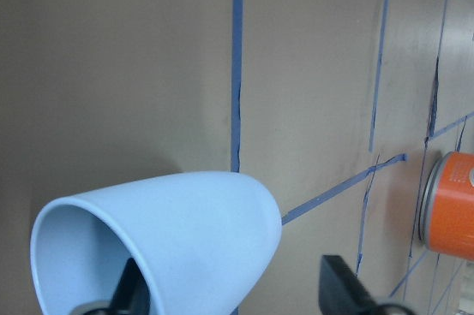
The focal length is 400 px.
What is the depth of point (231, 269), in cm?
16.6
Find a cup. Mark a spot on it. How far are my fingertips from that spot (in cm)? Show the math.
Where the fingertips would meet: at (235, 272), depth: about 15.9 cm
Cup: at (201, 232), depth: about 15.7 cm
Ahead = object depth - fingertip depth = 15.7 - 15.9 = -0.2 cm
Right of the fingertips: about -1.4 cm
Down from the fingertips: about -1.6 cm
Straight-line distance = sqrt(ahead^2 + right^2 + down^2) = sqrt((-0.2)^2 + (-1.4)^2 + (-1.6)^2) = 2.1 cm
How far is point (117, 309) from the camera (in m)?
0.111
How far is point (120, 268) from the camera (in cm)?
19.6
